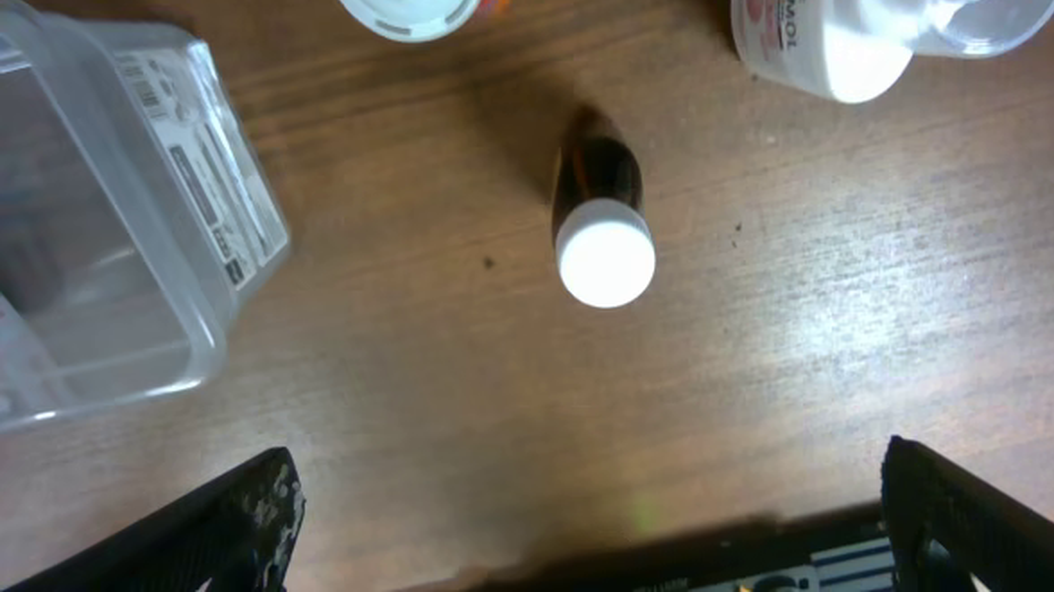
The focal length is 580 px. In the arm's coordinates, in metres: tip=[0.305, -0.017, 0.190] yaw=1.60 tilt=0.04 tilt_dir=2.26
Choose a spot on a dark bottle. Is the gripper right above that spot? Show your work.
Dark bottle: at (603, 241)
Going straight down, the gripper lands at: (560, 272)
Offset right in the picture ≈ 0.012 m
Offset up in the picture ≈ 0.010 m
Picture right, in the arm's axes = (cos(yaw), sin(yaw)) = (cos(1.60), sin(1.60)) = (-0.029, 1.000)
Picture up, in the arm's axes = (-sin(yaw), cos(yaw)) = (-1.000, -0.029)
Move = offset right × picture right + offset up × picture up = 0.012 × (-0.029, 1.000) + 0.010 × (-1.000, -0.029) = (-0.010, 0.012) m
Goal = tip + move = (0.305, -0.017) + (-0.010, 0.012) = (0.295, -0.005) m
Distance to move = √((-0.010)² + 0.012²) = 0.016 m
Lined up (within 0.02 m)? 0.016 < 0.02, so yes
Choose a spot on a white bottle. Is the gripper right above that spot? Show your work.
White bottle: at (843, 8)
Going straight down, the gripper lands at: (560, 272)
Offset right in the picture ≈ 0.076 m
Offset up in the picture ≈ 0.072 m
Picture right, in the arm's axes = (cos(yaw), sin(yaw)) = (cos(1.60), sin(1.60)) = (-0.029, 1.000)
Picture up, in the arm's axes = (-sin(yaw), cos(yaw)) = (-1.000, -0.029)
Move = offset right × picture right + offset up × picture up = 0.076 × (-0.029, 1.000) + 0.072 × (-1.000, -0.029) = (-0.074, 0.074) m
Goal = tip + move = (0.305, -0.017) + (-0.074, 0.074) = (0.231, 0.057) m
Distance to move = √((-0.074)² + 0.074²) = 0.105 m
Lined up (within 0.02 m)? 0.105 ≥ 0.02, so no
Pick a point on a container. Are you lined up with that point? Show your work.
Container: at (146, 241)
Going straight down, the gripper lands at: (560, 272)
Offset right in the picture ≈ -0.132 m
Offset up in the picture ≈ 0.005 m
Picture right, in the arm's axes = (cos(yaw), sin(yaw)) = (cos(1.60), sin(1.60)) = (-0.029, 1.000)
Picture up, in the arm's axes = (-sin(yaw), cos(yaw)) = (-1.000, -0.029)
Move = offset right × picture right + offset up × picture up = -0.132 × (-0.029, 1.000) + 0.005 × (-1.000, -0.029) = (-0.001, -0.132) m
Goal = tip + move = (0.305, -0.017) + (-0.001, -0.132) = (0.304, -0.149) m
Distance to move = √((-0.001)² + (-0.132)²) = 0.132 m
Lined up (within 0.02 m)? 0.132 ≥ 0.02, so no
